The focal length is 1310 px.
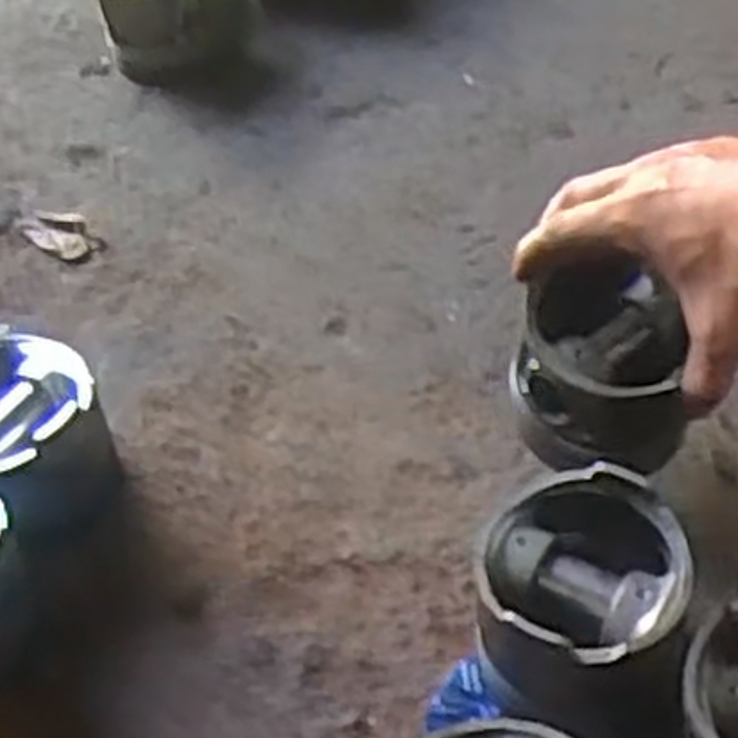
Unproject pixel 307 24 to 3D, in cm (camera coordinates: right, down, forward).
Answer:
(-4.8, -26.8, 100.7)

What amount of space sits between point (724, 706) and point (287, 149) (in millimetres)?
514

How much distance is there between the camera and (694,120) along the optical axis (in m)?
0.91

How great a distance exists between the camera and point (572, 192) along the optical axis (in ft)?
1.99

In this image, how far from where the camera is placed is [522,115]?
3.059ft

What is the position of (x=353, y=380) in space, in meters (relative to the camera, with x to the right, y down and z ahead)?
(-0.009, 0.007, 0.770)

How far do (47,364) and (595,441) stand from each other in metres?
0.29

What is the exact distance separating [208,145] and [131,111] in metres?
0.08

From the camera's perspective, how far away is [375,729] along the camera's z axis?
2.043 ft

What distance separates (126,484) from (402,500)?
0.15 m

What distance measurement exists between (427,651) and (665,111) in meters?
0.45

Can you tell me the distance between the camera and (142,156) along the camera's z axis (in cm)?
93.1

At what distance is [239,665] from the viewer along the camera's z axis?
650 mm

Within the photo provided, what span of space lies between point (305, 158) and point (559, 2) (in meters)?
0.28

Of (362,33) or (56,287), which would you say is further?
(362,33)

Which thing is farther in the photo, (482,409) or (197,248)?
(197,248)

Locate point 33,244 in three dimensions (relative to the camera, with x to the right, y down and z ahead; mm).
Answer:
(-224, -84, 885)

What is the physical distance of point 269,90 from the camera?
3.175 ft

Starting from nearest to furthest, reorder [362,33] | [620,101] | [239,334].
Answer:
[239,334] → [620,101] → [362,33]

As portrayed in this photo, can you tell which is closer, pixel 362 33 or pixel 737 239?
pixel 737 239

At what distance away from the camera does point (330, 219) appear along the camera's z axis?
2.847 feet

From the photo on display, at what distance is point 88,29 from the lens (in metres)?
1.05

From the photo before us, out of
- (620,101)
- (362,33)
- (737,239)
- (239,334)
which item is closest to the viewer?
(737,239)
